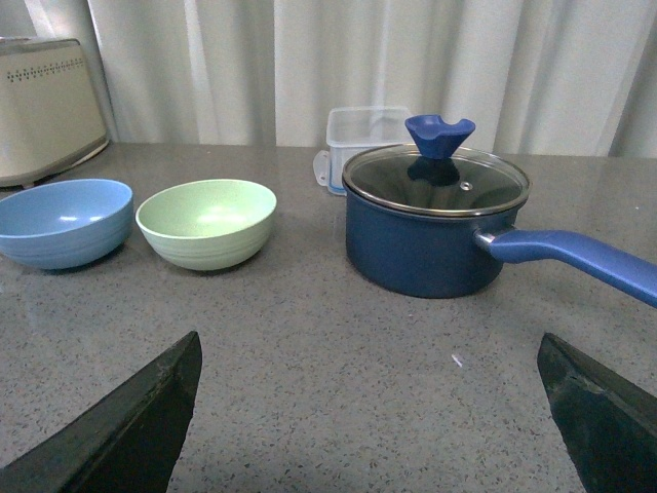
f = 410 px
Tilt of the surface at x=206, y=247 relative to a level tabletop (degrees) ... 79
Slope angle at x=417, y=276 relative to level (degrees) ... 85
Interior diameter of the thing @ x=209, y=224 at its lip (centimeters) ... 12.6
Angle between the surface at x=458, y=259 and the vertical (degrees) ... 6
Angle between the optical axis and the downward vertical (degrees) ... 60
